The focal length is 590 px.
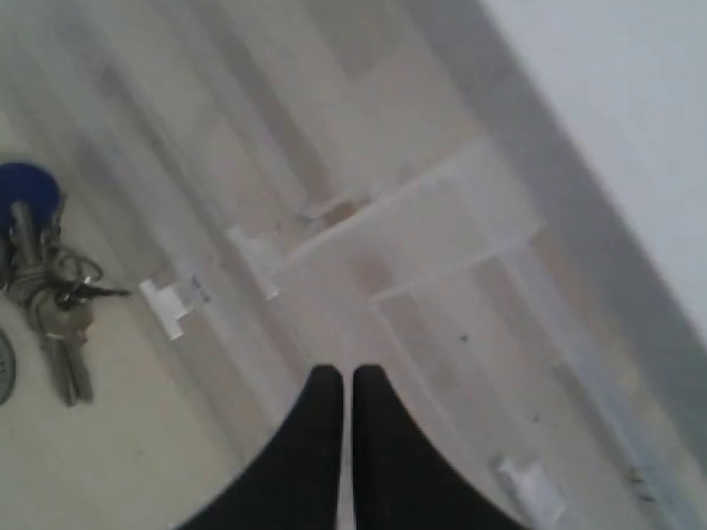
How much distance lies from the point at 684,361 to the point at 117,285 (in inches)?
9.37

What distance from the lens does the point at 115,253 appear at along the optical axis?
0.927 feet

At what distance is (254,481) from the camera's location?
0.250 feet

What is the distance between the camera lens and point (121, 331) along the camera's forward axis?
0.275 m

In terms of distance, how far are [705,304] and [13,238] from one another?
0.257 m

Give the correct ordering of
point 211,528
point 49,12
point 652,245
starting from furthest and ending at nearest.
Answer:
point 49,12 → point 652,245 → point 211,528

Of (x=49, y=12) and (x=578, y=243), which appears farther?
(x=49, y=12)

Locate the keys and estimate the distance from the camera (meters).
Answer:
(25, 287), 0.255 meters

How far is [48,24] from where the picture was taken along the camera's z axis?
0.808ft

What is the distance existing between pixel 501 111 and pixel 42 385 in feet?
0.723

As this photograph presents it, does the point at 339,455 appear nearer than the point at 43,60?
Yes

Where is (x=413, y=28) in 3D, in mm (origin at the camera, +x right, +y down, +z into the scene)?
(13, -53, 131)

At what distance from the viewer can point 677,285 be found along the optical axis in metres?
0.119

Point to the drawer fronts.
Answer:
(346, 375)

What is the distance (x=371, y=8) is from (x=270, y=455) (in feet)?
0.360

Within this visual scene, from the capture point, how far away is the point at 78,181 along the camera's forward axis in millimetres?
282

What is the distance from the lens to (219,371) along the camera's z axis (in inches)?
11.67

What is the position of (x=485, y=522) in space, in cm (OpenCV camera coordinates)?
(1.5, 2.9, 6.7)

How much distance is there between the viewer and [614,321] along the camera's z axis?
0.420 feet
